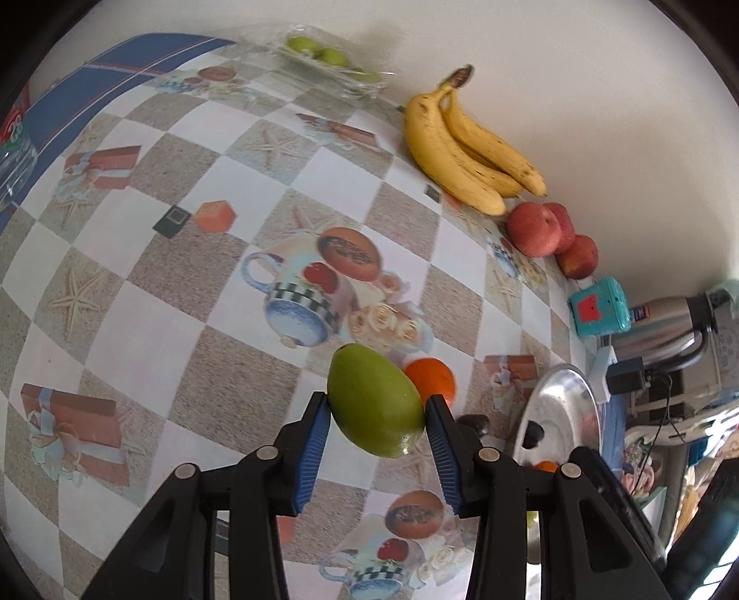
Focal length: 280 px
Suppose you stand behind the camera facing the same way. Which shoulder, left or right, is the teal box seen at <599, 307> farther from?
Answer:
left
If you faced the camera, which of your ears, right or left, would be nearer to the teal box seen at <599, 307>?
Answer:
left
